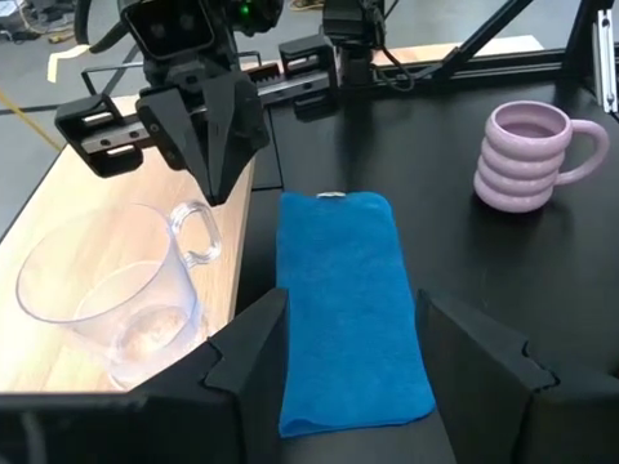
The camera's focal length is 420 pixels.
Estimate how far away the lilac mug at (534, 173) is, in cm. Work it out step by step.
Real size ~ 11.7 cm
Edge pixels: (522, 211), (556, 109)
Apparent size = sqrt((556 - 522)**2 + (211 - 109)**2) = 108 px
Depth = focal length * real size / apparent size = 420 * 11.7 / 108 = 45.5 cm
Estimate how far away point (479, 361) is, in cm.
7.3
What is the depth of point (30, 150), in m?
2.315
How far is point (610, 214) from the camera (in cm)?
48.2
